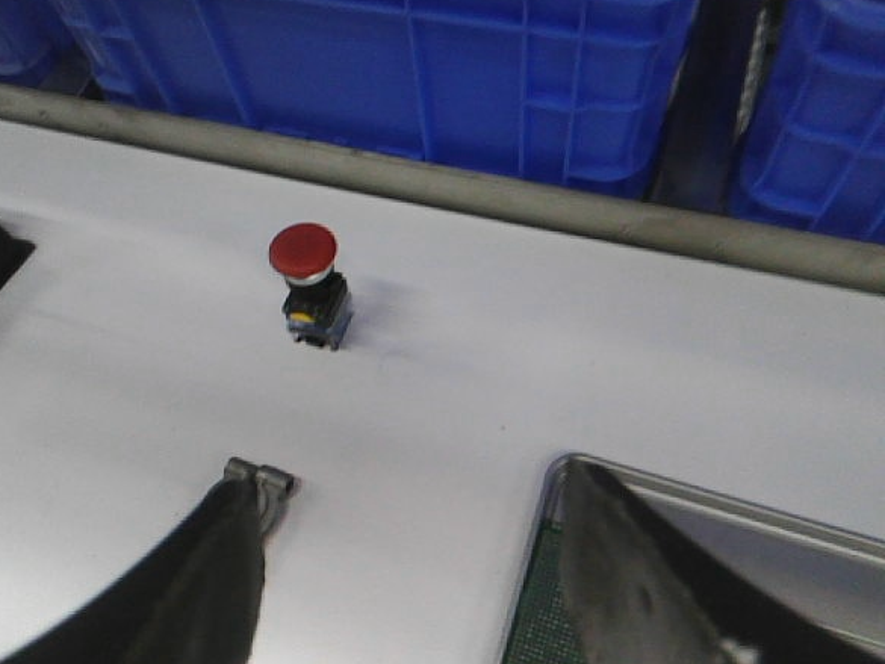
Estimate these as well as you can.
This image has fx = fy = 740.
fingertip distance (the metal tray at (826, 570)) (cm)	32.3
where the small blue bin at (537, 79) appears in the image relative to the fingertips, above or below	above
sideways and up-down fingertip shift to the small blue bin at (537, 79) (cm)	right 7.2, up 5.2
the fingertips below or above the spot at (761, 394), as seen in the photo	below
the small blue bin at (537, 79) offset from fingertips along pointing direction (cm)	33.2
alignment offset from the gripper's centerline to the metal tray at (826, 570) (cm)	right 19.9, down 16.3
